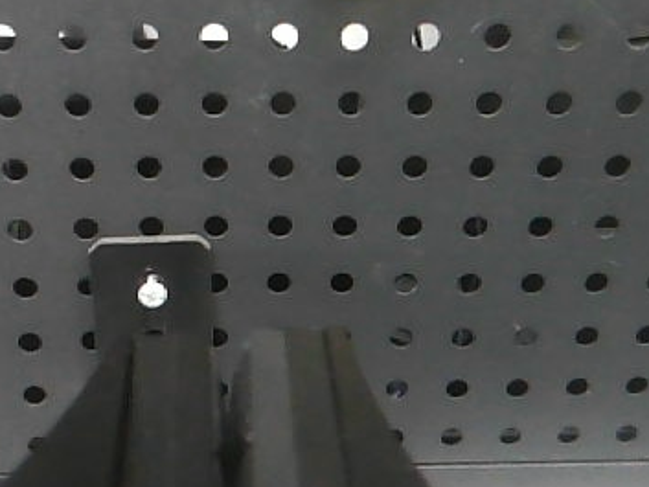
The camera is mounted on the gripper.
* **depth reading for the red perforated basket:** not in frame
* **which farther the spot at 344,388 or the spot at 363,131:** the spot at 363,131
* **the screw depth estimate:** 22 centimetres
